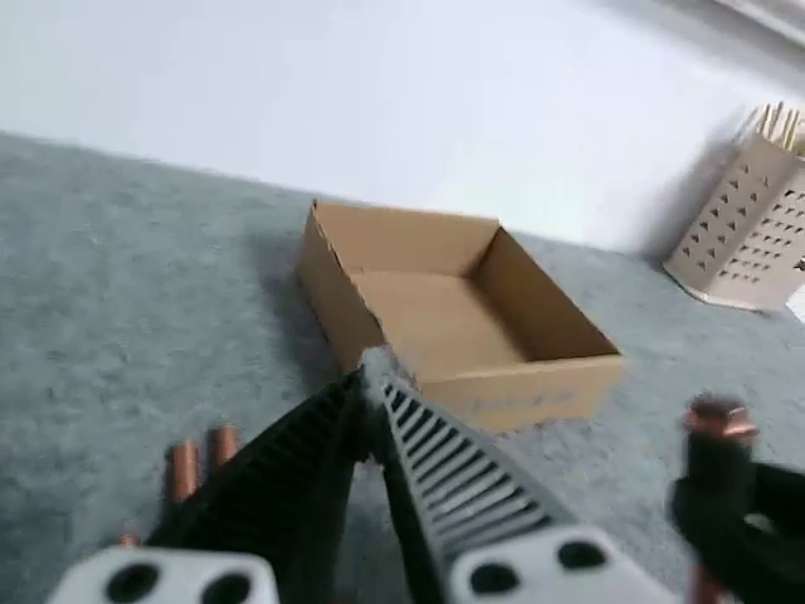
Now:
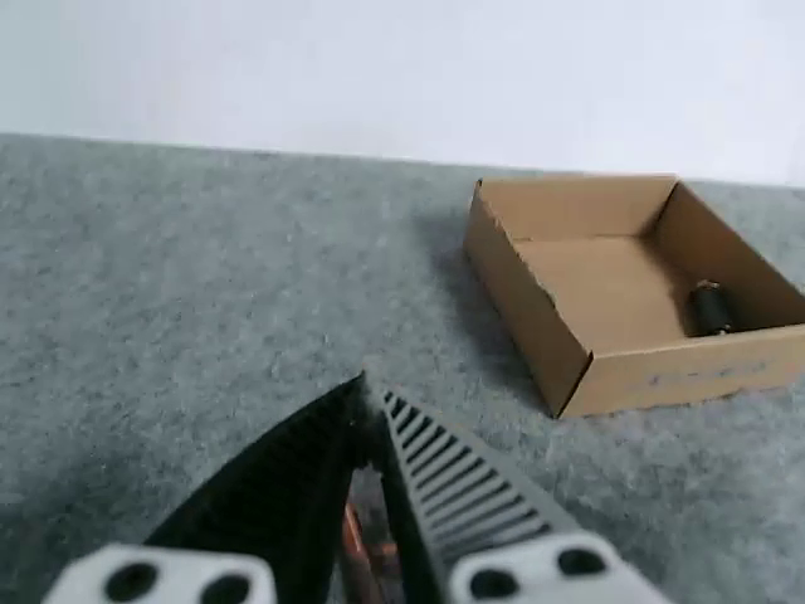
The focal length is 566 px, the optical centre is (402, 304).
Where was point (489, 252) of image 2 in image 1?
[323, 274]
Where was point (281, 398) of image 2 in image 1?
[62, 422]
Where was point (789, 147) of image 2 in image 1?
[591, 211]
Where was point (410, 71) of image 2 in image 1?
[252, 87]
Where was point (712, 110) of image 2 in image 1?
[531, 170]
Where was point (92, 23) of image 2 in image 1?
out of view
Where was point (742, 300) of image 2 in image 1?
[552, 337]
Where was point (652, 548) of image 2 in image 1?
hidden
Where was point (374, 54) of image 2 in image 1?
[213, 63]
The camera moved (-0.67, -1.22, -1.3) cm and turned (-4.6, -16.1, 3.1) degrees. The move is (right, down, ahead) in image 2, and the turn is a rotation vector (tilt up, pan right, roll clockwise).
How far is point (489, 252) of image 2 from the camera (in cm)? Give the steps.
Same point in image 1: (323, 274)
Lens distortion: small
Corrected for the turn = (323, 274) rotated by (4.6, 16.1, -3.1) degrees = (480, 228)
Disparity in y = 228 - 252 = -24 px
Pixels from centre = 228 - 304 = -76 px
Depth = (focal length × move down - pixels from centre × move ahead) / disparity = (566 × (-1.22) - (-76) × (-1.3)) / (-24) = (-690.52 - 98.8) / (-24) = -789.32 / (-24) = 32.9 cm
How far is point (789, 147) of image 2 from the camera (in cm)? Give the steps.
Same point in image 1: (591, 211)
Lens distortion: small
Corrected for the turn = (591, 211) rotated by (4.6, 16.1, -3.1) degrees = (790, 129)
Disparity in y = 129 - 147 = -18 px
Pixels from centre = 129 - 304 = -175 px
Depth = (focal length × move down - pixels from centre × move ahead) / disparity = (566 × (-1.22) - (-175) × (-1.3)) / (-18) = (-690.52 - 227.5) / (-18) = -918.02 / (-18) = 51.0 cm
